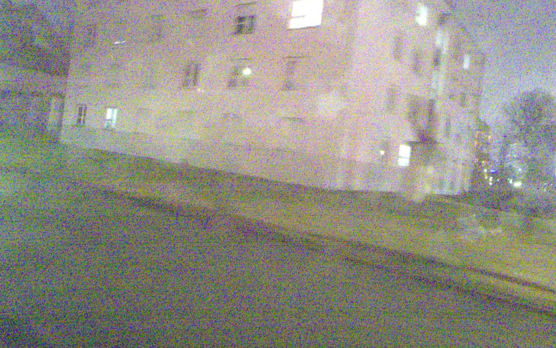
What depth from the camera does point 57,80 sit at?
48183mm

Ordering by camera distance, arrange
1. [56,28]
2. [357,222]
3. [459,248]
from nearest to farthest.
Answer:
1. [459,248]
2. [357,222]
3. [56,28]

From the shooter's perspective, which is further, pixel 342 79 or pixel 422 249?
pixel 342 79

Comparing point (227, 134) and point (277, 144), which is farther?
point (227, 134)

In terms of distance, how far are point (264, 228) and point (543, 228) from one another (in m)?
11.7

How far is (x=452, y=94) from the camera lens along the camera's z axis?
29.5 meters

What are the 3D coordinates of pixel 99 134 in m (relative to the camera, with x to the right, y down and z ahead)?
(-11.71, -2.54, 29.06)

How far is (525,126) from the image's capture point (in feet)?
222

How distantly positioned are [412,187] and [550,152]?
59.0 meters

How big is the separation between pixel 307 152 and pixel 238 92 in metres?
5.20

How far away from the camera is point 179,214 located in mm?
8852

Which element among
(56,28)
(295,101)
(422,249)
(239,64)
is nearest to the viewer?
(422,249)

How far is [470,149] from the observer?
34.3m

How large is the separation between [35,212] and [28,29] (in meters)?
48.4

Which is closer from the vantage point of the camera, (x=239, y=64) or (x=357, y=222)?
(x=357, y=222)

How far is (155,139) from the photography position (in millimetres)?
25161

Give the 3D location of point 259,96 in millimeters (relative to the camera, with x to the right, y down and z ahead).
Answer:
(-865, -3573, 20141)

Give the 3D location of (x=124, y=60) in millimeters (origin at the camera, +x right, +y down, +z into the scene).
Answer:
(-9629, -6937, 27628)

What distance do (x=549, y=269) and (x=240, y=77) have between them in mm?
17081

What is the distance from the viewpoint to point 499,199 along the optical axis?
21478 mm

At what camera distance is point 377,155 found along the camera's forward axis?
20591 millimetres

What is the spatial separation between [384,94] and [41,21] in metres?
44.5

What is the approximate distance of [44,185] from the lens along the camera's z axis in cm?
1108
